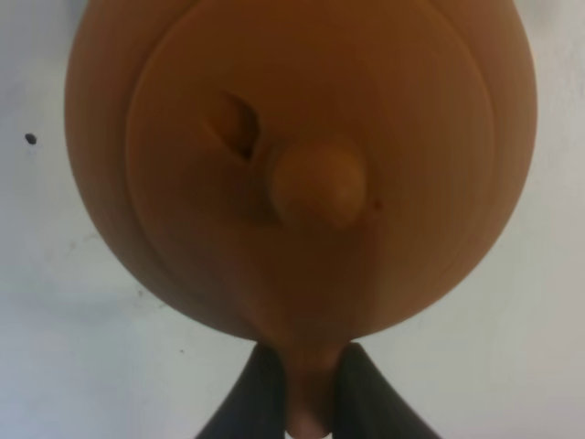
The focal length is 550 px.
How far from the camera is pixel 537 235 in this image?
19.2 cm

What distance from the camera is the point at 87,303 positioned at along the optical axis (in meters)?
0.190

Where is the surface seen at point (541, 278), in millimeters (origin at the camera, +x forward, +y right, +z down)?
(202, 88, 20)

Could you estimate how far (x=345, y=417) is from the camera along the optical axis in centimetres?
9.6

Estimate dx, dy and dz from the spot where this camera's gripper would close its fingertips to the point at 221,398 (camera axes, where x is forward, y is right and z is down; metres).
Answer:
(0.098, -0.034, 0.040)

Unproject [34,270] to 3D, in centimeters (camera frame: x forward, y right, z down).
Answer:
(18.0, -8.4, 1.5)

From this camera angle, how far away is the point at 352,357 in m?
0.109

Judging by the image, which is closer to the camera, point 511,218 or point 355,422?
point 355,422

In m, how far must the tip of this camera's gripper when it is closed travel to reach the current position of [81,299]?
0.100

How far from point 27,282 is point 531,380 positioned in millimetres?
196

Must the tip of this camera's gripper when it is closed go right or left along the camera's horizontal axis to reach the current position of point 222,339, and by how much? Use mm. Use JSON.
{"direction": "left", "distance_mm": 31}

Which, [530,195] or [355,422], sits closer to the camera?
[355,422]

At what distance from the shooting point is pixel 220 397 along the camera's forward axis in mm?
221

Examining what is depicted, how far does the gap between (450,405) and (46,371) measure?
0.529ft

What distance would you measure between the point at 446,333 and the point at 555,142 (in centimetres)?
8.2

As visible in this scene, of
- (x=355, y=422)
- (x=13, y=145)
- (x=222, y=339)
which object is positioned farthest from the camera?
(x=222, y=339)

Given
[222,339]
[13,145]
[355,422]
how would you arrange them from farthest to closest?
1. [222,339]
2. [13,145]
3. [355,422]

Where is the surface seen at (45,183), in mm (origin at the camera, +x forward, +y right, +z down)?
(162, -73, -12)

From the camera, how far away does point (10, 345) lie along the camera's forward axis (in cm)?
19.7

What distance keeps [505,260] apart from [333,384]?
0.377ft

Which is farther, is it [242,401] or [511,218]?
[511,218]

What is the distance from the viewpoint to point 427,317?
0.209 m

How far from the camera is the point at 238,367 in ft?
0.700

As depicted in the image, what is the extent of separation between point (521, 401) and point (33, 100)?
216 mm

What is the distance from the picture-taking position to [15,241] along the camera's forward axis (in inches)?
6.80

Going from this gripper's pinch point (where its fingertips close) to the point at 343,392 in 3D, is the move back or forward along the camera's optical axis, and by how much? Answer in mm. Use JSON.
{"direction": "back", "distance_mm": 25}

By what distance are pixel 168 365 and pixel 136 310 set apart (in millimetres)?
29
